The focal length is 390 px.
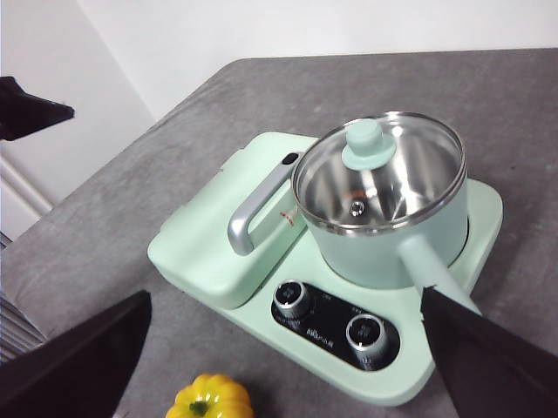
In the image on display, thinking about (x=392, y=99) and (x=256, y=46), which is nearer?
(x=392, y=99)

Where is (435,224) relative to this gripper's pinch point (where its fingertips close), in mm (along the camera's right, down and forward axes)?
(120, -16, 197)

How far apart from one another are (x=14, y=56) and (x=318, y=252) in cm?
137.2

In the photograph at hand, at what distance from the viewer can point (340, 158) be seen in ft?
1.36

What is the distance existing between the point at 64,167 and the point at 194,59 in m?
0.68

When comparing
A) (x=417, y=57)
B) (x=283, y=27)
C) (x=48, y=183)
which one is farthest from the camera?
(x=48, y=183)

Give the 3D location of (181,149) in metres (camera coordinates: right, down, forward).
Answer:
(-0.222, -0.125, 0.838)

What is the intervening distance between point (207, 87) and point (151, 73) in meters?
0.55

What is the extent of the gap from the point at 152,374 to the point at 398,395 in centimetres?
29.6

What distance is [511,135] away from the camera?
0.53 m

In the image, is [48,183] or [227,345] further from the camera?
[48,183]

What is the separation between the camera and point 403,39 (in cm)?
77.7

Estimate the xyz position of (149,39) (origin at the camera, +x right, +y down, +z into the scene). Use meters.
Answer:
(-0.452, -0.558, 1.309)

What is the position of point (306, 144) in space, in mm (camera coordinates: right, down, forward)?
(27, -85, 523)

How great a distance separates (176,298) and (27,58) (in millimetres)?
1222

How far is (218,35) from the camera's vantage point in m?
1.09

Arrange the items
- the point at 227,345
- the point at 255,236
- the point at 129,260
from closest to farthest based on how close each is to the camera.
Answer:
the point at 255,236, the point at 227,345, the point at 129,260

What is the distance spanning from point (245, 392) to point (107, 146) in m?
1.44

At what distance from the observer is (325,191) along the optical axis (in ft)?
1.32

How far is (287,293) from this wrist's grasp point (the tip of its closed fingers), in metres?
0.27

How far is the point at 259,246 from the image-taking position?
42.4cm

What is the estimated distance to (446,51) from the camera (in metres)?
0.73

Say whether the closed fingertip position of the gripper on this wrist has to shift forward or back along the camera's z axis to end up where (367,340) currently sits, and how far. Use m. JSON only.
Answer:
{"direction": "forward", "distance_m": 0.201}

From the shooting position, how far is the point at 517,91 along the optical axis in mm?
583

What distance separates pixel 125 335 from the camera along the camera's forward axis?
0.345 feet

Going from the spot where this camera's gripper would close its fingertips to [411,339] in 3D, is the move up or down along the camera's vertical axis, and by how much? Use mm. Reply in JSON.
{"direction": "down", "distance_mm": 81}

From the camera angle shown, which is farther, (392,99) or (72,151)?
(72,151)
